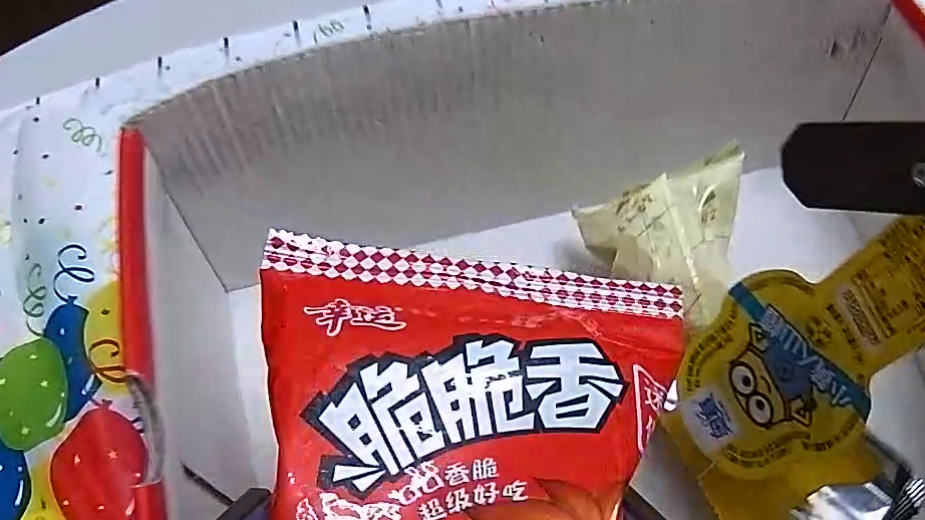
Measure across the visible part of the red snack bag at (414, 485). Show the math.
Physical size ≈ 6.2 cm
Endpoints: (276, 466), (618, 515)
Size in the image = √((618 - 276)² + (515 - 466)²) = 345 px
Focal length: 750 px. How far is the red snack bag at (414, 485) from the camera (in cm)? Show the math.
Depth = focal length · physical size / size in the image = 750 · 6.2 / 345 = 13.5 cm
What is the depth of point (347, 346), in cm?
14.3
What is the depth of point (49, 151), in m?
0.34
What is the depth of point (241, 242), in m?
0.28
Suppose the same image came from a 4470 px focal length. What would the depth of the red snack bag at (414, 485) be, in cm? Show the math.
Depth = focal length · physical size / size in the image = 4470 · 6.2 / 345 = 80.3 cm
